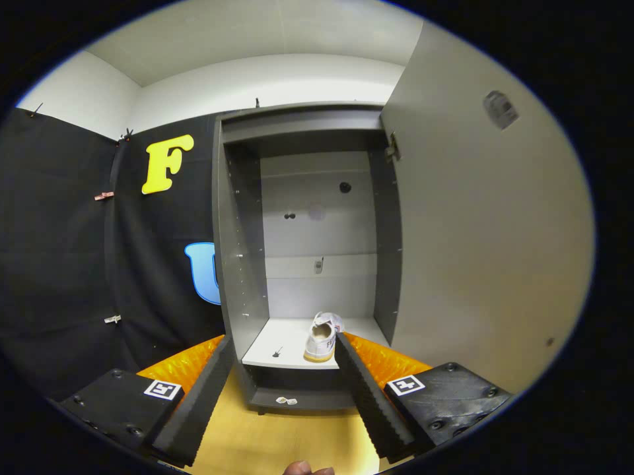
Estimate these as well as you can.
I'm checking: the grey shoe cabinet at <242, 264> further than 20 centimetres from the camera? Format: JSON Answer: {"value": true}
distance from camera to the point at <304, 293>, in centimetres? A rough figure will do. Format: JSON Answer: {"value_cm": 67}
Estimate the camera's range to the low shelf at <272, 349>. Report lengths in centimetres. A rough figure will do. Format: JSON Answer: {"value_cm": 45}
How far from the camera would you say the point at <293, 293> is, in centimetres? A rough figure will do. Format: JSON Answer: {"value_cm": 68}
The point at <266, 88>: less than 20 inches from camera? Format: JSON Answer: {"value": false}
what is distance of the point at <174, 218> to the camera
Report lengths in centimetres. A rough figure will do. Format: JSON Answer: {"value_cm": 73}
